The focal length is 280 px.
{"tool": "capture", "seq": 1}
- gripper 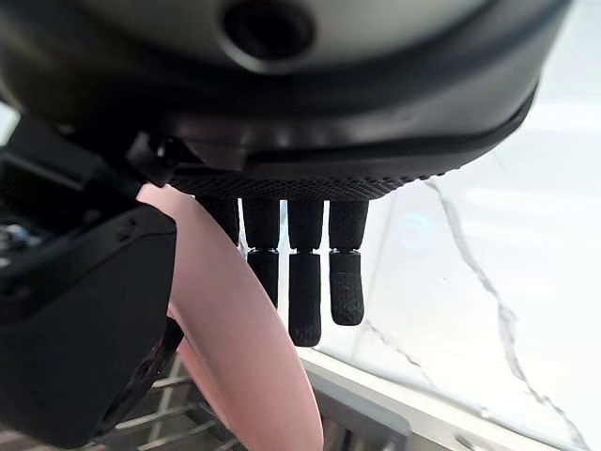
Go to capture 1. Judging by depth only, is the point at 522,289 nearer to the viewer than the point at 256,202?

no

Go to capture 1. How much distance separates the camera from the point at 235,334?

9.0 cm

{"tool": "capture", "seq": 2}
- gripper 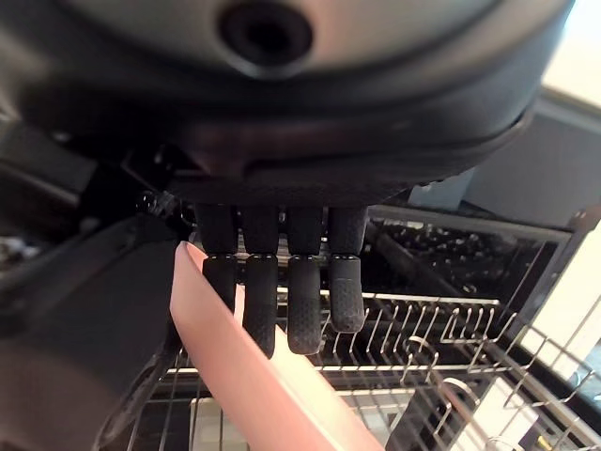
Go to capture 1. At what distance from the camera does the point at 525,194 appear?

35.1 cm

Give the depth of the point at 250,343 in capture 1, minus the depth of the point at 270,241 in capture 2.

-4.0 cm

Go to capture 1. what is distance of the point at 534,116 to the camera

36.1 cm

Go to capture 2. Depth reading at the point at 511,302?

41.3 cm

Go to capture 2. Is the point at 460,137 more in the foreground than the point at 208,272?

yes

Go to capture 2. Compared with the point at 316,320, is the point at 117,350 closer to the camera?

yes

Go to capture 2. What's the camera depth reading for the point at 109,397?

7.3 cm

